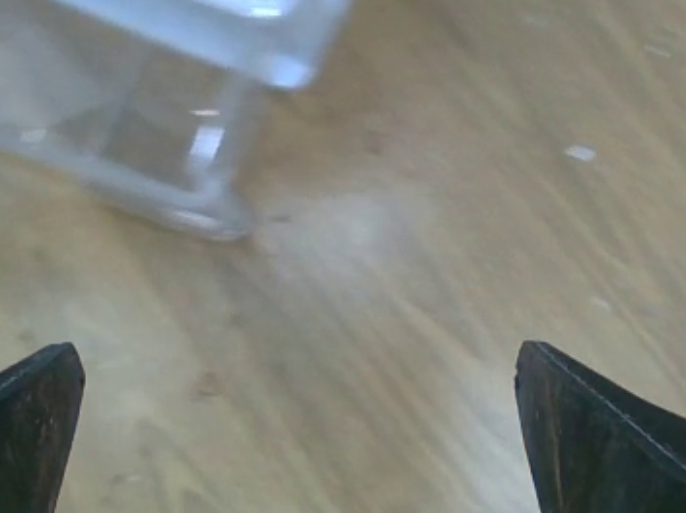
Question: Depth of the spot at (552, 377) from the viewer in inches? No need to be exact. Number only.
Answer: 5

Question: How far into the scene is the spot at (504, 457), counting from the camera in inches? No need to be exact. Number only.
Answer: 12

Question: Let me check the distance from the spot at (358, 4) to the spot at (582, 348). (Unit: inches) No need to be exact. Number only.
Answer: 7

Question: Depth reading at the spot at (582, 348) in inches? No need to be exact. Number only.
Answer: 12

